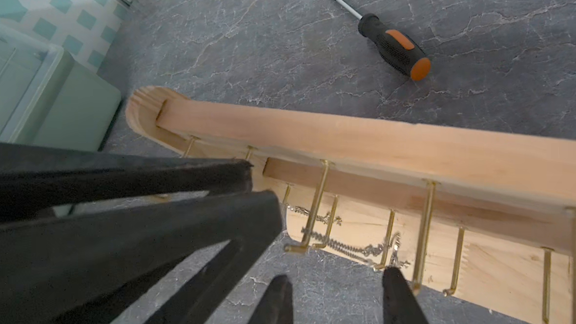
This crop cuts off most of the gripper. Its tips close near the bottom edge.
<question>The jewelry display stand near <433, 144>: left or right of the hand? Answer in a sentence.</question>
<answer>In this image, the jewelry display stand near <433, 144> sits on the gripper's right.</answer>
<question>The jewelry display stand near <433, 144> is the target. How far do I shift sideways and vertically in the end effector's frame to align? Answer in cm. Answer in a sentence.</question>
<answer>The gripper should go 3.1 centimetres to the right and 3.2 centimetres up.</answer>
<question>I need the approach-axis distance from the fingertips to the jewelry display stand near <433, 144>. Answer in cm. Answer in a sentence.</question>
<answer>Ignoring sideways offset, the jewelry display stand near <433, 144> is ahead of the fingertips along the tool axis by 3.0 centimetres.</answer>
